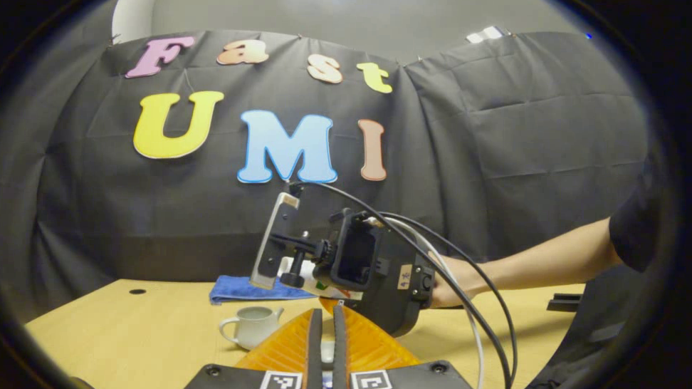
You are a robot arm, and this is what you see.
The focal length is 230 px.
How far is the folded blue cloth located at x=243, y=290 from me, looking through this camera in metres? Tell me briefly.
Around 0.501 metres.
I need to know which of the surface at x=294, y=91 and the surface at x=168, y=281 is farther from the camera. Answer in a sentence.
The surface at x=294, y=91 is the more distant one.
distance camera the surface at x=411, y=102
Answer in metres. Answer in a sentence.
Its depth is about 1.171 metres.
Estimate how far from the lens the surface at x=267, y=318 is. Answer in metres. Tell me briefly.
Around 0.283 metres.
